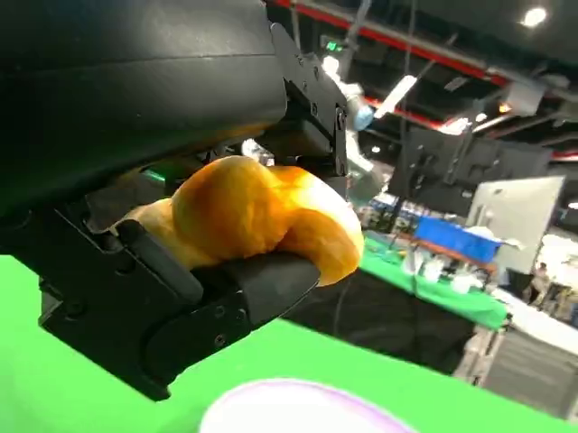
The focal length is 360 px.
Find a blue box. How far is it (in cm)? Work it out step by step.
Location: (434, 230)
Edge pixels: (452, 250), (461, 227)
Apparent span = sqrt((461 - 452)^2 + (250 - 227)^2) = 25 px
Physical span ≈ 7.2 cm
Distance = focal length * physical span / apparent span = 360 * 7.2 / 25 = 103.7 cm
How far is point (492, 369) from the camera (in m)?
1.029
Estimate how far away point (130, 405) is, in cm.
25.8
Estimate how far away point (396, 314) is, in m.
0.967
